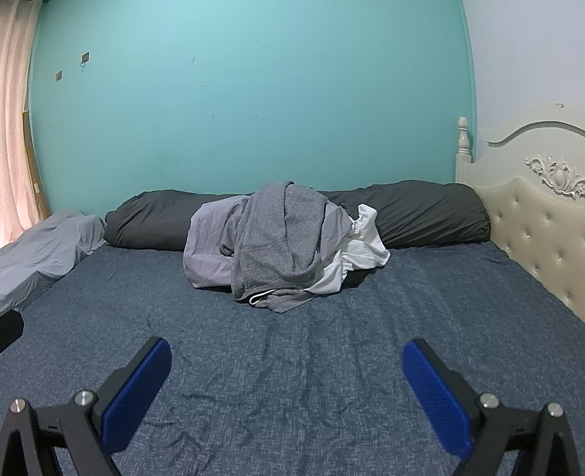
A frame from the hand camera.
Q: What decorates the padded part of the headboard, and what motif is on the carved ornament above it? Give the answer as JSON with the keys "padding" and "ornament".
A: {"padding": "button tufting", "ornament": "scrolling leaves and flowers"}
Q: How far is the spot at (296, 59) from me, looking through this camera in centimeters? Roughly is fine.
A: 117 centimetres
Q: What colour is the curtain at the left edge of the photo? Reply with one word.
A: Pink
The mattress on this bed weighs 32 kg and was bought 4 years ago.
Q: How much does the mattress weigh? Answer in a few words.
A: 32 kg
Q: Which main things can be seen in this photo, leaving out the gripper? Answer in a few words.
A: Bed, headboard, clothes, long pillow, curtain, wall
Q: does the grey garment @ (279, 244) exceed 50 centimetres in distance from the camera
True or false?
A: True
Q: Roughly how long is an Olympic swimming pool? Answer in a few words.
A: 50 metres
